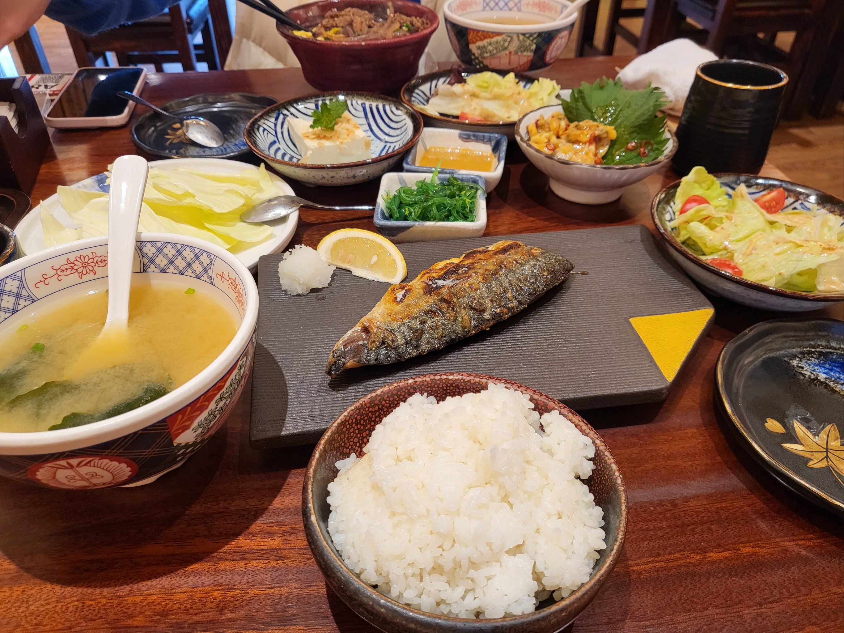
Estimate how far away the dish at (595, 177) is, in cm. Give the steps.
Edge pixels: (515, 125), (669, 161)
Actual size across the view ~ 13.3 cm
Size in the image = sqrt((669 - 515)**2 + (161 - 125)**2) = 158 px
Focal length ~ 630 px
Depth = focal length * actual size / size in the image = 630 * 13.3 / 158 = 53.0 cm
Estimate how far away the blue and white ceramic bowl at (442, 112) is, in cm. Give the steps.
Edge pixels: (401, 96), (520, 115)
Actual size across the view ~ 11.8 cm
Size in the image = sqrt((520 - 401)**2 + (115 - 96)**2) = 121 px
Depth = focal length * actual size / size in the image = 630 * 11.8 / 121 = 61.4 cm
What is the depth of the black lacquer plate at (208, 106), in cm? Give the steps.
Edge pixels: (130, 133), (276, 101)
Actual size across the view ~ 14.2 cm
Size in the image = sqrt((276 - 130)**2 + (133 - 101)**2) = 149 px
Depth = focal length * actual size / size in the image = 630 * 14.2 / 149 = 60.0 cm
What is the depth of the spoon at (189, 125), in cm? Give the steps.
Edge pixels: (118, 91), (223, 143)
Actual size across the view ~ 11.3 cm
Size in the image = sqrt((223 - 118)**2 + (143 - 91)**2) = 117 px
Depth = focal length * actual size / size in the image = 630 * 11.3 / 117 = 60.8 cm
